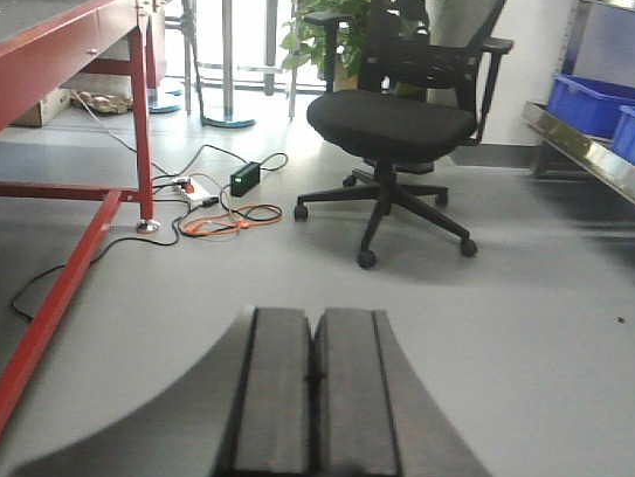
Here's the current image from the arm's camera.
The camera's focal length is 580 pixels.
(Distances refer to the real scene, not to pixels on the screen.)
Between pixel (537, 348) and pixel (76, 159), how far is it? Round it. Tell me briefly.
Roughly 1.9 meters.
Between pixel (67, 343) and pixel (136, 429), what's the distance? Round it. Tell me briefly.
Somewhere around 1.5 meters.
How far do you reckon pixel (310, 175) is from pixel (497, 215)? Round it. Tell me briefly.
It comes to 0.8 meters.
